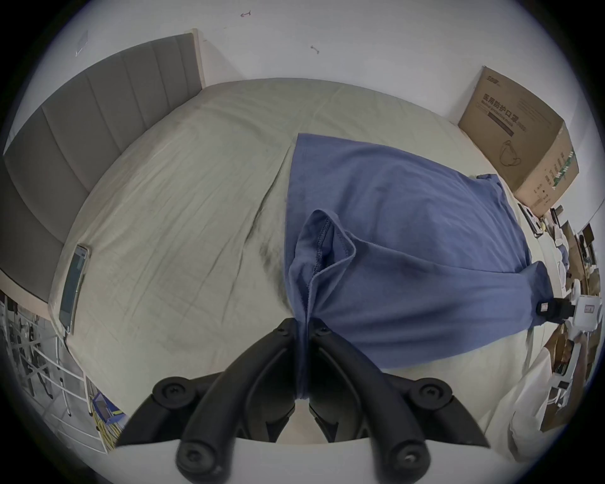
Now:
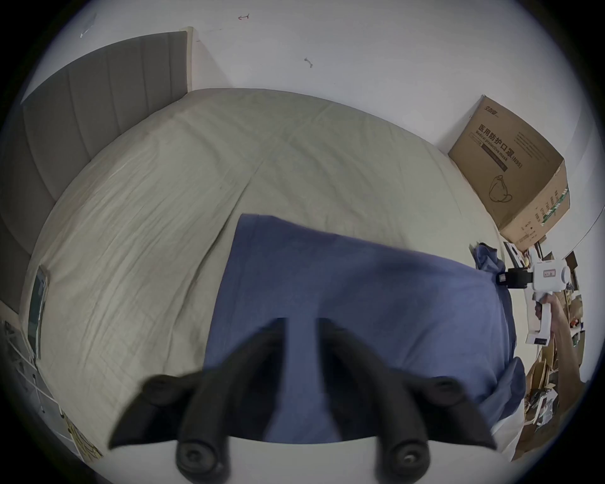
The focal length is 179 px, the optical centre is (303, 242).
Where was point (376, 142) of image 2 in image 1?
[388, 115]
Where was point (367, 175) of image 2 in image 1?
[385, 139]
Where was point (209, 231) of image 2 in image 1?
[266, 178]
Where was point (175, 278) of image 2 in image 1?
[241, 212]
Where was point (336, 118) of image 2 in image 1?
[349, 97]
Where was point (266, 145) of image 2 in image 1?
[297, 120]
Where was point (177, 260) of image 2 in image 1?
[241, 199]
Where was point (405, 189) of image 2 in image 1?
[418, 149]
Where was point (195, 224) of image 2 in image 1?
[252, 175]
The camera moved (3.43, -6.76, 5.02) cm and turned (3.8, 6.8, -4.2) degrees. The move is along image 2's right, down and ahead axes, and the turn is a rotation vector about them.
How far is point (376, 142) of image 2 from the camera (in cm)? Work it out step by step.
Match in image 1: (388, 115)
Lens distortion: too large to triangulate
Depth ≈ 44.4 cm
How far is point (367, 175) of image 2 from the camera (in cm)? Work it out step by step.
Match in image 1: (385, 139)
Lens distortion: too large to triangulate
Depth ≈ 32.3 cm
